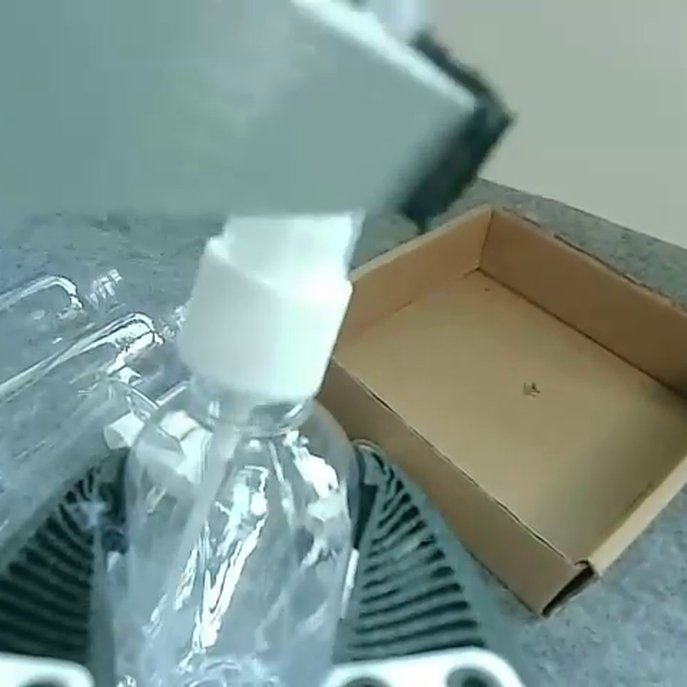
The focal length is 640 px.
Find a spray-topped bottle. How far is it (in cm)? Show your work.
Pixel: (242, 480)
Edge pixels: (134, 443), (353, 457)
Size in the image = √((353 − 134)² + (457 − 443)²) = 219 px
Actual size ≈ 3.9 cm
Depth = focal length × actual size / size in the image = 640 × 3.9 / 219 = 11.4 cm
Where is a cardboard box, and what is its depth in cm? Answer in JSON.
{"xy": [528, 382], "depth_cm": 31.4}
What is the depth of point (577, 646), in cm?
22.8
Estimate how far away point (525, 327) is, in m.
0.34
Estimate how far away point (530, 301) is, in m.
0.35
